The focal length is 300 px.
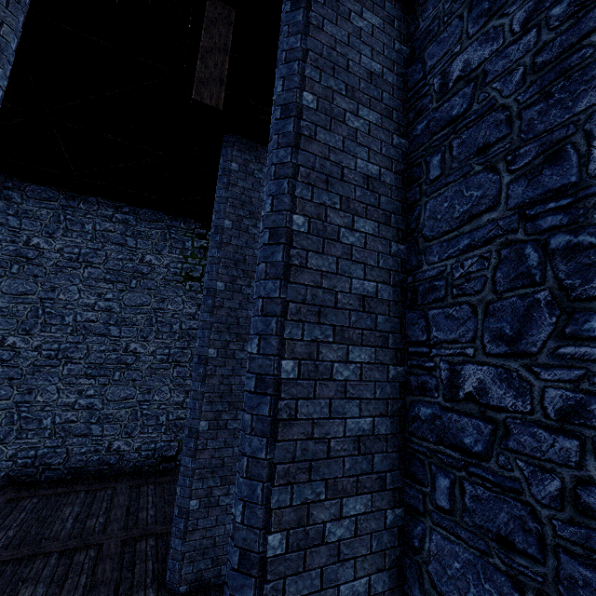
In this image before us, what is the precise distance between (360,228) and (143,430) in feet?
37.6

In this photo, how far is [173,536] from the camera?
5.92 meters

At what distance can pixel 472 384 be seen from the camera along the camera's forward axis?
2.77 metres

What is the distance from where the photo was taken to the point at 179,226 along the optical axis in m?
12.5

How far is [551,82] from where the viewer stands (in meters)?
2.53

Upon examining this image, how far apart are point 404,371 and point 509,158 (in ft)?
7.82

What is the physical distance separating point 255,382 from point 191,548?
211 inches

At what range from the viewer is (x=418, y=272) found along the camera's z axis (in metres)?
3.54

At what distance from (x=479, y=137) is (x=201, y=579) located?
339 inches

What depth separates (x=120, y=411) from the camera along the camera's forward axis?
10805mm

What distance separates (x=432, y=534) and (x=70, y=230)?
525 inches

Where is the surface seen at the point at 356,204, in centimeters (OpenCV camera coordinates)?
(69, -110, 351)

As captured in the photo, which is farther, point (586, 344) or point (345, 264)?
point (345, 264)

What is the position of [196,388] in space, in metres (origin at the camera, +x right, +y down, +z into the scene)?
(-2.16, 1.94, 6.38)

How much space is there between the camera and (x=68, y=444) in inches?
396

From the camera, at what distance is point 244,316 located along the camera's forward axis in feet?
22.7

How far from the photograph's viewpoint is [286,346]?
9.50 ft

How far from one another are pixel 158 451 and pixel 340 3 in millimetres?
13331

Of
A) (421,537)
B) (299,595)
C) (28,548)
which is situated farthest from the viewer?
(28,548)

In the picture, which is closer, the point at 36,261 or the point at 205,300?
the point at 205,300

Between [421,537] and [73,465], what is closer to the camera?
[421,537]

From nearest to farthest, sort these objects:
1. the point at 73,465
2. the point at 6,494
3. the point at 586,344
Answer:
the point at 586,344 < the point at 6,494 < the point at 73,465

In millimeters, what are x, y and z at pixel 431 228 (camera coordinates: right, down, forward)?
(1553, -806, 3463)
